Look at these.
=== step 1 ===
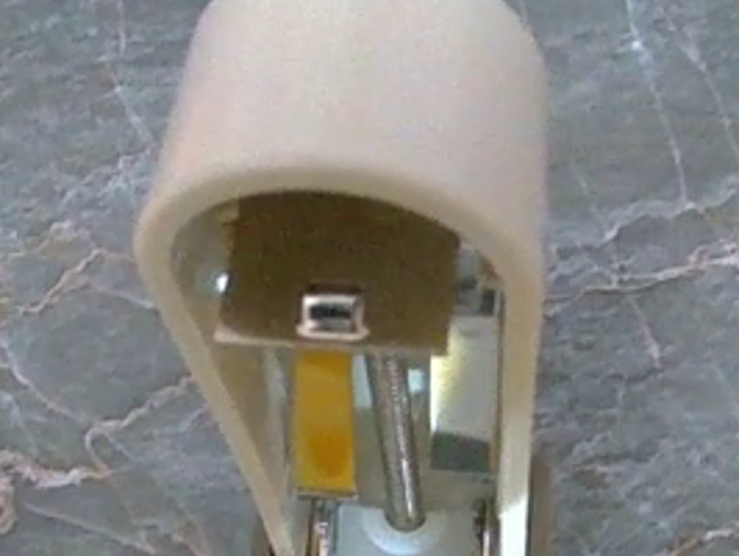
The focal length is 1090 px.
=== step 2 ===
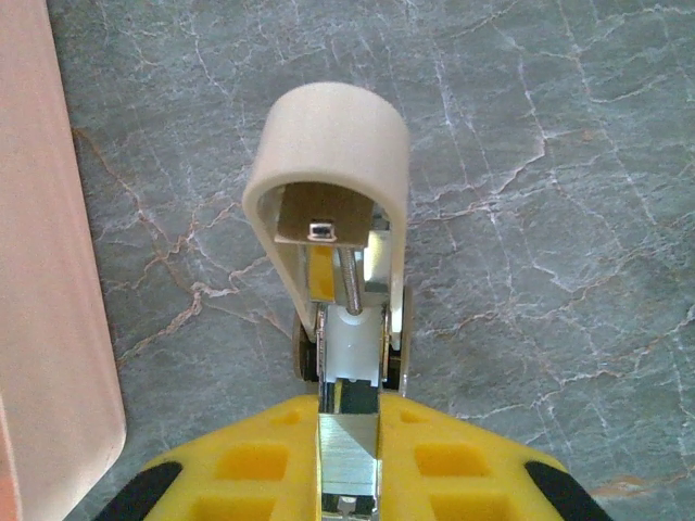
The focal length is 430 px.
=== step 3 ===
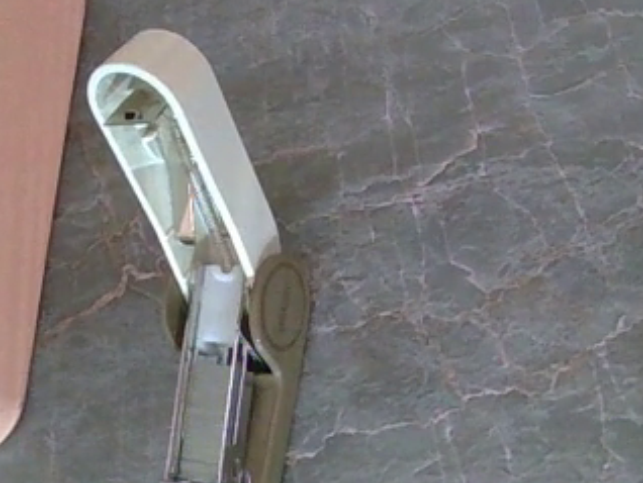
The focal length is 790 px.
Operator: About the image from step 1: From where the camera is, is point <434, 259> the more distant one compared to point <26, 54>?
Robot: Nope
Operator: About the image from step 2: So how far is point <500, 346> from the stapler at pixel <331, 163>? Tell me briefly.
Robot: Just about 8.5 cm.
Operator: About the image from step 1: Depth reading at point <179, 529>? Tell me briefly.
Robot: Around 12.4 cm.
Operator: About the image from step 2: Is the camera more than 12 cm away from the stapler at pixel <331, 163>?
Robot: Nope
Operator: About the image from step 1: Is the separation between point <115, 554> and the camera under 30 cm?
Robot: Yep
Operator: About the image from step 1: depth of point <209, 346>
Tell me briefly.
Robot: It's about 6.7 cm away.
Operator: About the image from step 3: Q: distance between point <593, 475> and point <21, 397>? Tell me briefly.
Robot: roughly 15.7 cm
